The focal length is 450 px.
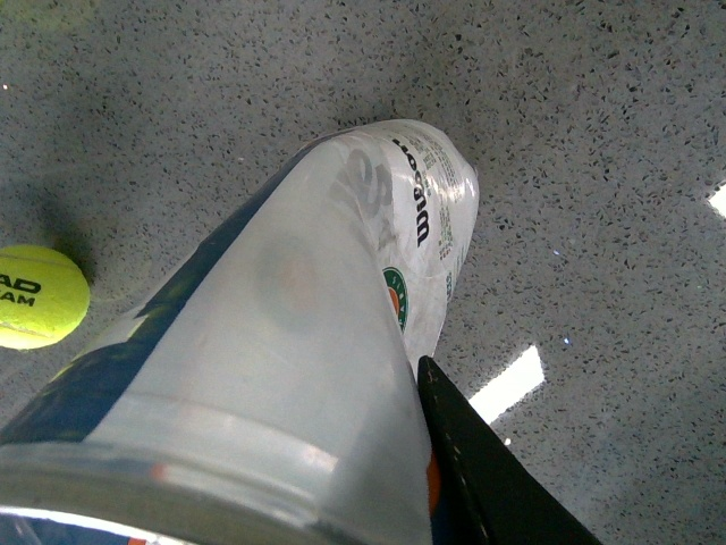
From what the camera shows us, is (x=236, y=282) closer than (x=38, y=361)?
Yes

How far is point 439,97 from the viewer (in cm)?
21.4

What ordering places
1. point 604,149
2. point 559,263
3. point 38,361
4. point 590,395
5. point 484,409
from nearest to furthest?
1. point 604,149
2. point 559,263
3. point 590,395
4. point 484,409
5. point 38,361

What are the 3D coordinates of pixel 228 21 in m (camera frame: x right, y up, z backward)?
(-0.067, 0.129, -0.224)

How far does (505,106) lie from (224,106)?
0.475 ft

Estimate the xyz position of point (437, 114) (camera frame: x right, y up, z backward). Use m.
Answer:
(0.036, 0.079, -0.217)

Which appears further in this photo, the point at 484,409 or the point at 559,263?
the point at 484,409

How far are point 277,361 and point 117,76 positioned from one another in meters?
0.256

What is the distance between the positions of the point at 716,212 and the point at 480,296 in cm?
11.3

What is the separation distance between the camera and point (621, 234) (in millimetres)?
218

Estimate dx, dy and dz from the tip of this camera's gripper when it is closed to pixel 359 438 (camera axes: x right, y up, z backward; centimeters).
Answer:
(-0.9, -0.1, 3.7)

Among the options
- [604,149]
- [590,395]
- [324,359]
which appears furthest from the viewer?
[590,395]

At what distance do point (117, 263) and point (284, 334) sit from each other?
0.913 feet

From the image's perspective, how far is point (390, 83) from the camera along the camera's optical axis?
0.217 m

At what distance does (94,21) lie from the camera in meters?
0.242

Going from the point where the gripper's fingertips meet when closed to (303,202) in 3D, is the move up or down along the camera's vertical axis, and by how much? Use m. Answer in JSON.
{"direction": "up", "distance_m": 0.037}

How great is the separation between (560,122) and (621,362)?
13.2cm

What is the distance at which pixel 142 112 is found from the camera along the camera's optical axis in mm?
255

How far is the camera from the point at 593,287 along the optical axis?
23.1 cm

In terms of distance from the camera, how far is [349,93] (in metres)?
0.223

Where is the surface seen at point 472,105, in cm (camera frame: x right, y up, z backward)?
(5.2, 8.2, -21.2)

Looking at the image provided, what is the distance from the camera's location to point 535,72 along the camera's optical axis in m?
0.200

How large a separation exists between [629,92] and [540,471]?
0.219 m

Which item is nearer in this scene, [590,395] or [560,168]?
[560,168]

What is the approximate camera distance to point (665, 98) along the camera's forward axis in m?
0.192

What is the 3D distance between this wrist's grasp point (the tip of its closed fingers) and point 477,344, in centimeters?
16.8

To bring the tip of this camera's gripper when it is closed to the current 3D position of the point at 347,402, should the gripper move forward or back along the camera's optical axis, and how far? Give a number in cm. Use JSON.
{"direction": "back", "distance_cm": 3.4}
